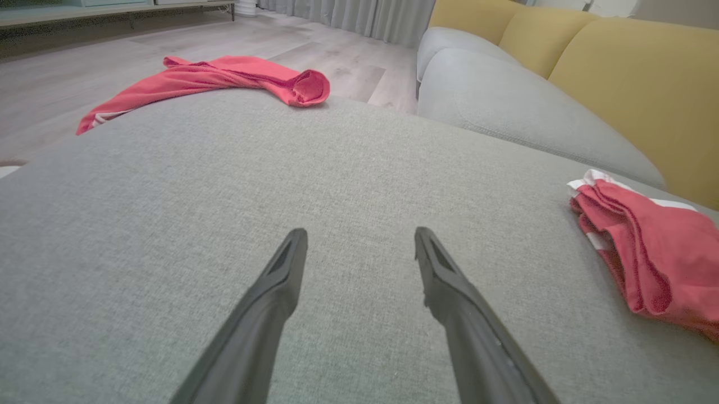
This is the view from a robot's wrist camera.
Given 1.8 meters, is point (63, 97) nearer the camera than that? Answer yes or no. yes
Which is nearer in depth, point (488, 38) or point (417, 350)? Point (417, 350) is closer.
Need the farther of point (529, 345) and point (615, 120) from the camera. Farther: point (615, 120)
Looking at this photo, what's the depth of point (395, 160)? Close to 0.293 meters.
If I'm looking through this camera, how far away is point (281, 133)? 0.297 meters.
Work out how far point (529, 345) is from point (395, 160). Looks like 0.200 meters.
